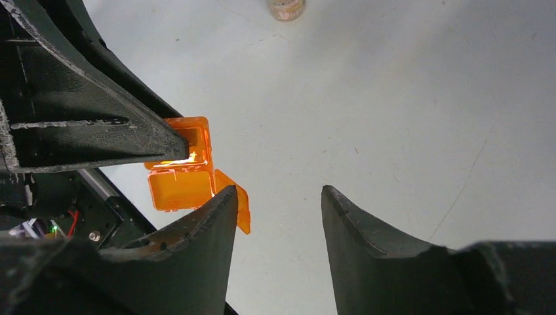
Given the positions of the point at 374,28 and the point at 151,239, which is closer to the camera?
the point at 151,239

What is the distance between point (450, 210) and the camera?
0.305 metres

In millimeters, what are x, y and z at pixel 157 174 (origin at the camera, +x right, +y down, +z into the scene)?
(-74, 9, 169)

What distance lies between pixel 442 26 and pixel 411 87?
0.086 meters

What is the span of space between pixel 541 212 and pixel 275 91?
0.322m

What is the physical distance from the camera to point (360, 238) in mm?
79

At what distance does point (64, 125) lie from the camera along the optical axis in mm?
141

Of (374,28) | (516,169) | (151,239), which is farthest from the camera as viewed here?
(374,28)

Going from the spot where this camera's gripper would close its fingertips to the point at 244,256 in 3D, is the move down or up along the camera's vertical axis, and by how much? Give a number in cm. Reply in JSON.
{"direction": "down", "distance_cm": 10.3}

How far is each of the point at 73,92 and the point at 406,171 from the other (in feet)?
1.022

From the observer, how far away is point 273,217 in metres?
0.346

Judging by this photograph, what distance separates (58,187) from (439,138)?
1.591ft

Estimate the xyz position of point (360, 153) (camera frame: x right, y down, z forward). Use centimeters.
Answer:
(9.6, -0.6, 33.6)

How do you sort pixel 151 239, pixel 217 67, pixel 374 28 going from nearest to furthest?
pixel 151 239 < pixel 374 28 < pixel 217 67

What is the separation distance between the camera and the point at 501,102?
0.311 m

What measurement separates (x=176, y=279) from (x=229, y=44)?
0.390 m

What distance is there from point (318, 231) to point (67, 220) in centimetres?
35.6

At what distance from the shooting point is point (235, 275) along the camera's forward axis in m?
0.345

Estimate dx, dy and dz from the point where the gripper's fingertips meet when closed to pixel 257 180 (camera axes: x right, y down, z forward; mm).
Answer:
(-29, 11, 209)

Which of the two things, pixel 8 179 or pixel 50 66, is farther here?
pixel 8 179

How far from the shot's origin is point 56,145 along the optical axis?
0.483 feet

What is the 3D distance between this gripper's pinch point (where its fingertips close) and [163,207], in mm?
77

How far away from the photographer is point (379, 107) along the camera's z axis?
0.339 meters

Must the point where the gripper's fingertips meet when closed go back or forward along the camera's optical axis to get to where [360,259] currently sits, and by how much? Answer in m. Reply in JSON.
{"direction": "back", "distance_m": 0.074}

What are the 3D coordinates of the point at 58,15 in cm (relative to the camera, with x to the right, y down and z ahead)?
(-12.4, -8.0, 15.6)

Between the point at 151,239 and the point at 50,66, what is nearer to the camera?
the point at 151,239

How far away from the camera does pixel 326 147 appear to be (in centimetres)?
34.6
